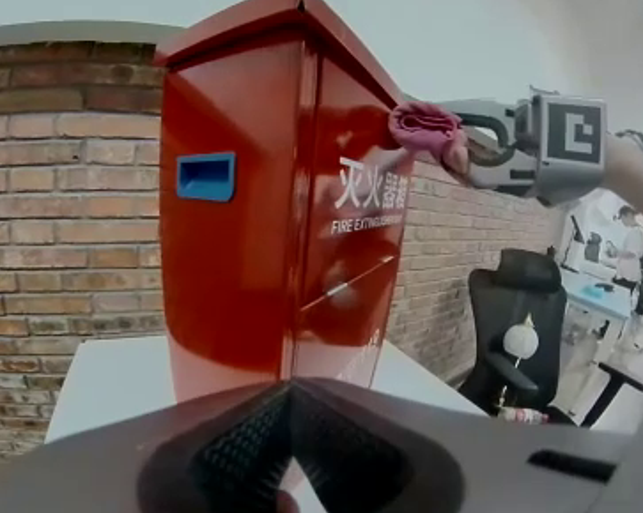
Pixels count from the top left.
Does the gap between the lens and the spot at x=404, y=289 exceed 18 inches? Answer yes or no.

yes

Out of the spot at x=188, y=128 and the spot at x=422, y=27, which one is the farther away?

the spot at x=422, y=27

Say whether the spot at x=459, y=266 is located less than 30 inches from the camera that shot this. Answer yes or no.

no

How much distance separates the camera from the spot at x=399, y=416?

3.0 inches

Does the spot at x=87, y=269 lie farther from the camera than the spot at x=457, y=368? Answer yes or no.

no

